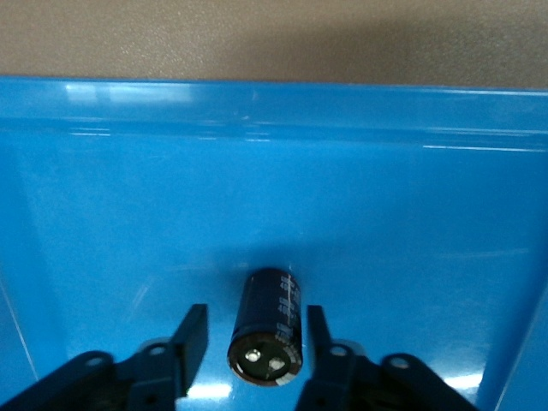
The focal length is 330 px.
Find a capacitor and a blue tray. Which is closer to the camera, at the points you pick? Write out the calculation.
Capacitor: at (267, 325), depth ≈ 13.0 cm
Blue tray: at (104, 215), depth ≈ 16.2 cm
Compare the depths: 13.0 < 16.2
Closer to the camera: capacitor
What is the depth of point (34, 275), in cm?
17.8
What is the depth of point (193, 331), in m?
0.136
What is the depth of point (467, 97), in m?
0.112
